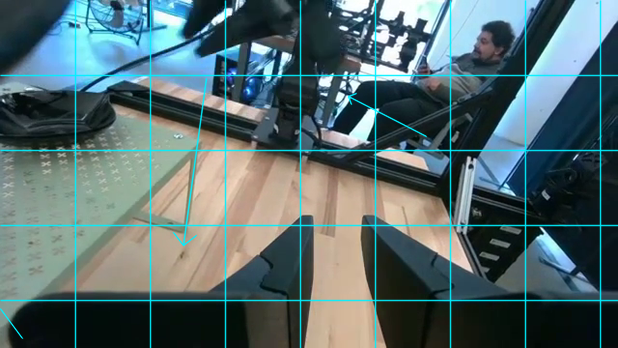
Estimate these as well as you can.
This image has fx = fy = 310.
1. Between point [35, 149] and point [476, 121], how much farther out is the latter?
0.315 m
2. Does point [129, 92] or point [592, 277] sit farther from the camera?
Point [592, 277]
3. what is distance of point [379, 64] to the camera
2.189 m
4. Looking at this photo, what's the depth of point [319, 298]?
0.380 m
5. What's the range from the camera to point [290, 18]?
0.264 m
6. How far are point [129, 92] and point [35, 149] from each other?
0.458 m
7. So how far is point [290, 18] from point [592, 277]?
2.747 m
